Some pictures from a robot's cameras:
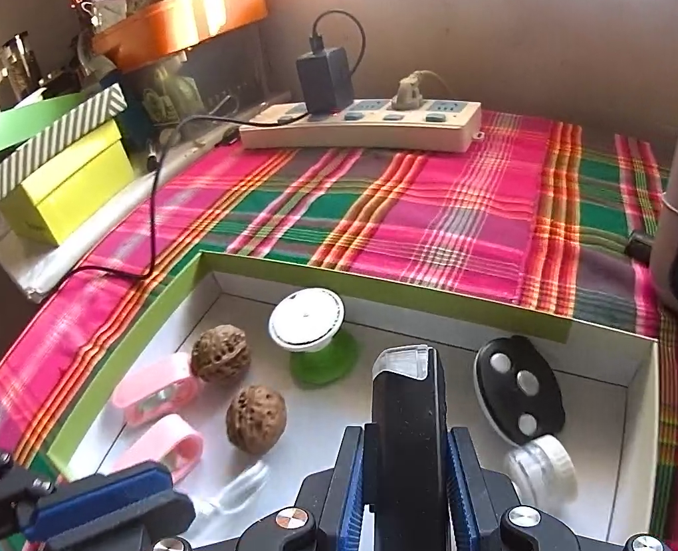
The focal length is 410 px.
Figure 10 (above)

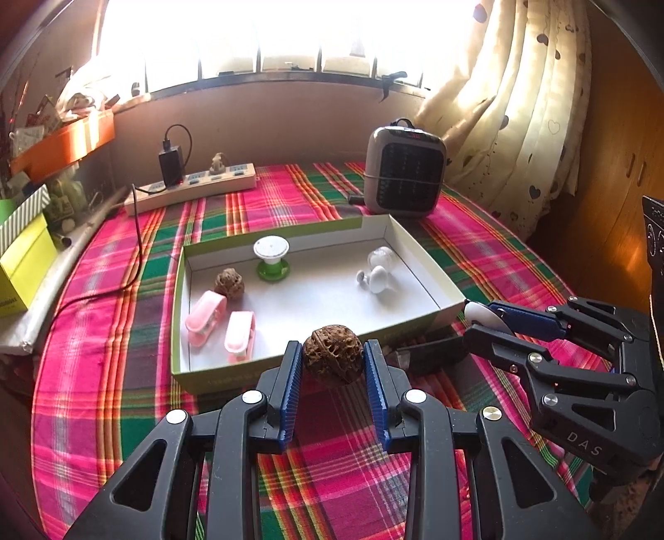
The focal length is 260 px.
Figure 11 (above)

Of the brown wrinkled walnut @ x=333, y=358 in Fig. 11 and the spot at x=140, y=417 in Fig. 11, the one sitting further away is the spot at x=140, y=417 in Fig. 11.
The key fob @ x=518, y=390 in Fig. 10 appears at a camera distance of 0.139 meters.
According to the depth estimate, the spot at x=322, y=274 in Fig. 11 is 0.262 meters from the camera.
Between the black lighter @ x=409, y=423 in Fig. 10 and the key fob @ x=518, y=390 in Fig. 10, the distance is 0.064 meters.
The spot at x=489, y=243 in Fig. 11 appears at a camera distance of 0.352 meters.
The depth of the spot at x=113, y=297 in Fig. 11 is 0.212 meters.
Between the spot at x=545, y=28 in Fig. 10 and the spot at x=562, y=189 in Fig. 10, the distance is 0.246 meters.
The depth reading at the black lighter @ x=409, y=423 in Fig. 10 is 0.100 meters.
